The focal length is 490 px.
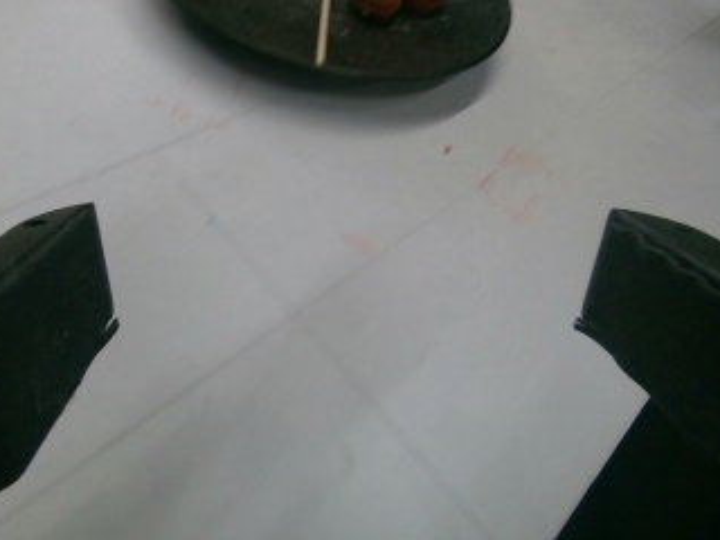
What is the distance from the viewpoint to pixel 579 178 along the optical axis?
26.0cm

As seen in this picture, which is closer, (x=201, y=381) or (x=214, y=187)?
(x=201, y=381)

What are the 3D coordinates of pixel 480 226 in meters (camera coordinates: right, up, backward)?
(0.053, 0.020, -0.223)

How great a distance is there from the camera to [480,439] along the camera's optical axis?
0.17m

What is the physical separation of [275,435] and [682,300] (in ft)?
0.38

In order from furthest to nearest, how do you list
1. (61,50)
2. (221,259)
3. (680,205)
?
(680,205) > (61,50) > (221,259)

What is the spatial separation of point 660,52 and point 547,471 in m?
0.32

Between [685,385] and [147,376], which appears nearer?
[685,385]

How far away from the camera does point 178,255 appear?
0.17 metres

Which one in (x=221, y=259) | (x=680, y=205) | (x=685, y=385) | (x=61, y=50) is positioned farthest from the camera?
(x=680, y=205)

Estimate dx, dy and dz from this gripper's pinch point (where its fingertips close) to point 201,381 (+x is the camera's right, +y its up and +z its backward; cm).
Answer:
(-4.6, -4.0, -4.5)

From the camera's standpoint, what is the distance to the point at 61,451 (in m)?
0.13

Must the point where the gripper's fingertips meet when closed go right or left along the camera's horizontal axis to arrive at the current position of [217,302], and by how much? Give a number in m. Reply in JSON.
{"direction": "left", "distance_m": 0.046}

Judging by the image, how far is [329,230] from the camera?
199mm

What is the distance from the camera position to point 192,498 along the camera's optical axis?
135 mm

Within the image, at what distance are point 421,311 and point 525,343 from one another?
0.04m

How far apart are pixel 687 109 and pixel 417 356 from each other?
0.892 feet

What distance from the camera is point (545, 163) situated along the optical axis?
0.26m

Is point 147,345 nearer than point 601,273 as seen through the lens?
No

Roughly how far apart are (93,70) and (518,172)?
0.21 m

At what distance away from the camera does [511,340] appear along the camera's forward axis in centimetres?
19.5

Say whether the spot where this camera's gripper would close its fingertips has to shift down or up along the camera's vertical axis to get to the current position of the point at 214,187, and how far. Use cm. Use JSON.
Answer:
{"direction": "up", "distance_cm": 2.9}

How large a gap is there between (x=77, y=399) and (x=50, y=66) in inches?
6.10

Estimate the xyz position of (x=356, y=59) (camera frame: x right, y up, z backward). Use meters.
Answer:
(-0.002, 0.101, -0.235)

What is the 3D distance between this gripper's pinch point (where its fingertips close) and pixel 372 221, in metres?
0.10

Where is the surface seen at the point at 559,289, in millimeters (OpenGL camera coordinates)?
(84, -8, -217)

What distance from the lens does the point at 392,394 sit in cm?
16.9
